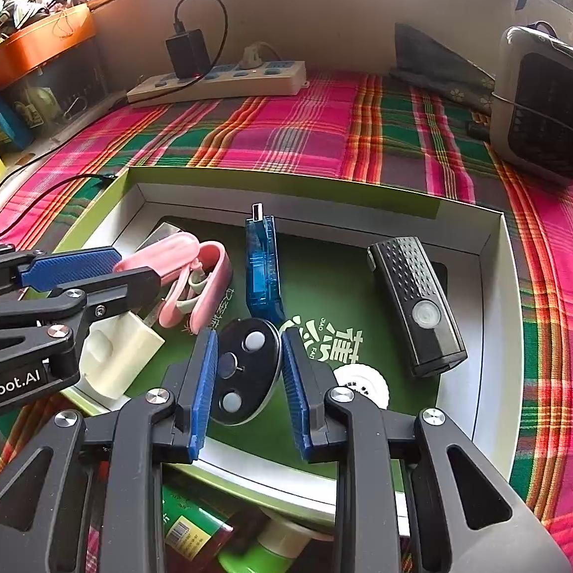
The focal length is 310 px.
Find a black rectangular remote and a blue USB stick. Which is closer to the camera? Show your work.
Black rectangular remote: at (416, 304), depth: about 11.2 cm
Blue USB stick: at (262, 270), depth: about 13.9 cm
Comparison: 11.2 < 13.9
Answer: black rectangular remote
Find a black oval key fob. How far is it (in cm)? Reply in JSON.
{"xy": [244, 374], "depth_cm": 11.0}
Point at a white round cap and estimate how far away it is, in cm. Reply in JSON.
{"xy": [361, 381], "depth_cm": 10.2}
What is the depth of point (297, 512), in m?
0.07
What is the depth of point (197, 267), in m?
0.15
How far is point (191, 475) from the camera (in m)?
0.08
